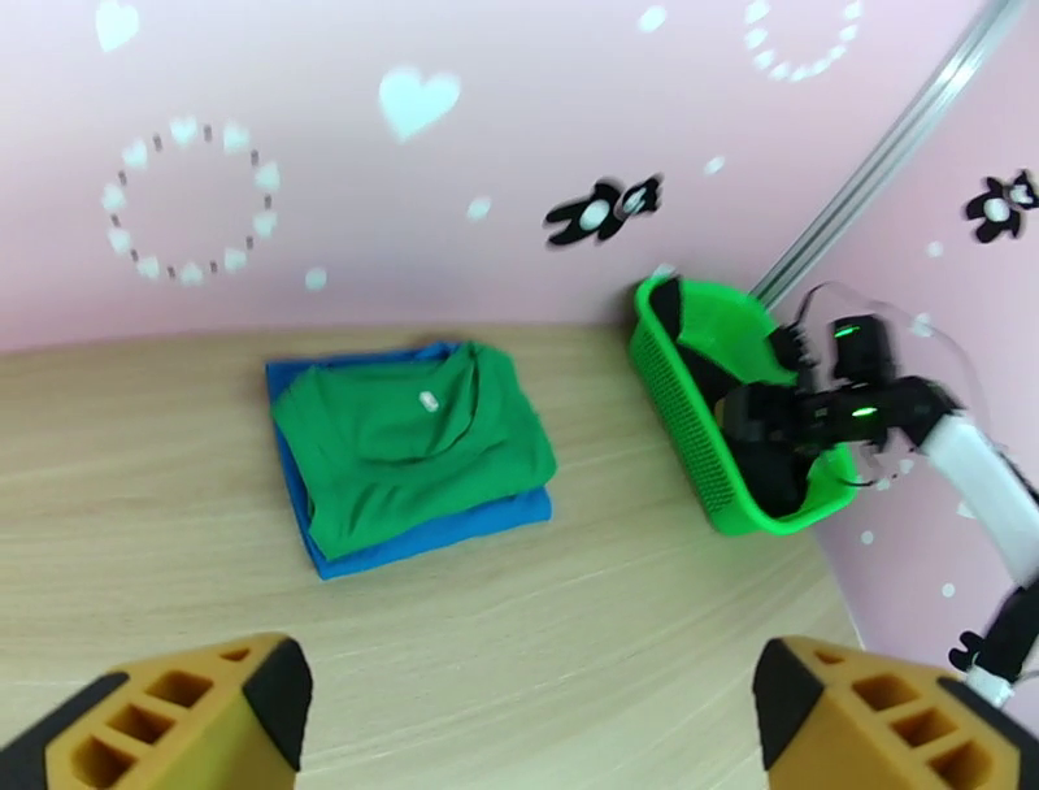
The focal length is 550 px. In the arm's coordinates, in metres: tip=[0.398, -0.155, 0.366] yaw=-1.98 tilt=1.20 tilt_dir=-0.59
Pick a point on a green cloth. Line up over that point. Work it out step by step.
Green cloth: at (398, 446)
Going straight down, the gripper lands at: (336, 735)
Error right in the image ~ 0.015 m
Error up in the image ~ 0.245 m
Image right, in the arm's axes = (cos(yaw), sin(yaw)) = (cos(-1.98), sin(-1.98)) = (-0.398, -0.917)
Image up, in the arm's axes = (-sin(yaw), cos(yaw)) = (0.917, -0.398)
Move = error right * image right + error up * image up = 0.015 * (-0.398, -0.917) + 0.245 * (0.917, -0.398) = (0.219, -0.111) m
Target = tip + move = (0.398, -0.155) + (0.219, -0.111) = (0.617, -0.266) m
Distance to move = sqrt(0.219**2 + (-0.111)**2) = 0.246 m
Already lined up (within 0.02 m)? 0.246 >= 0.02, so no
